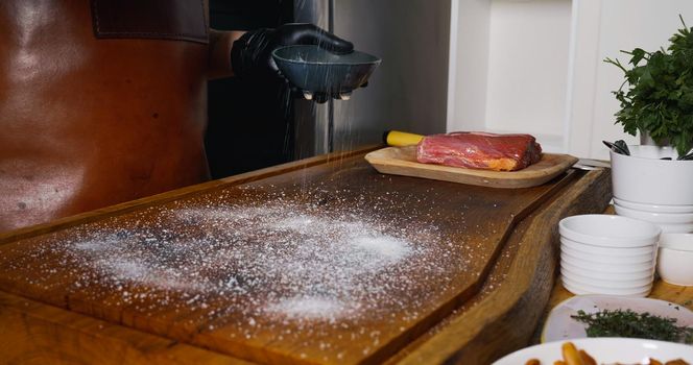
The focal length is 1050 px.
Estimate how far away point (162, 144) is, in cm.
150.3
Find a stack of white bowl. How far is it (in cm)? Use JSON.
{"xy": [607, 254], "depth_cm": 109.1}
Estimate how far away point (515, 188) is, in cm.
141.2
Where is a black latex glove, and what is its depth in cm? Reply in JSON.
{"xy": [275, 39], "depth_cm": 154.1}
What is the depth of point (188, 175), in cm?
155.4
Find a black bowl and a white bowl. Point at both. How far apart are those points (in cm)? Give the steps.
Black bowl: pixel (325, 69), depth ~ 138.5 cm
White bowl: pixel (608, 230), depth ~ 116.8 cm
Offset in the image plane ~ 38.1 cm
Depth offset = 138.5 - 116.8 = 21.7 cm
Distance = sqrt(offset in the image plane**2 + depth offset**2) = sqrt(38.1**2 + 21.7**2) = 43.8 cm
